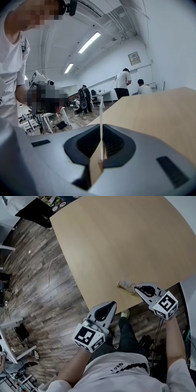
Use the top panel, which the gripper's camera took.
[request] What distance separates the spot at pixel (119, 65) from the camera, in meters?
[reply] ~2.589m
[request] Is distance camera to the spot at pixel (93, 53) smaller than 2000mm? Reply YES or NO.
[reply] NO
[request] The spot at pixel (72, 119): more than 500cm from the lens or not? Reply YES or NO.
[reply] NO
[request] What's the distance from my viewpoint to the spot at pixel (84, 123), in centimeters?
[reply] ~206.5cm
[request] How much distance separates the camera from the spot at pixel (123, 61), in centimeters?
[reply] ~237.0cm
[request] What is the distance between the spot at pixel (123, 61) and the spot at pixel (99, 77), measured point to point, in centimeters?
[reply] ~178.3cm
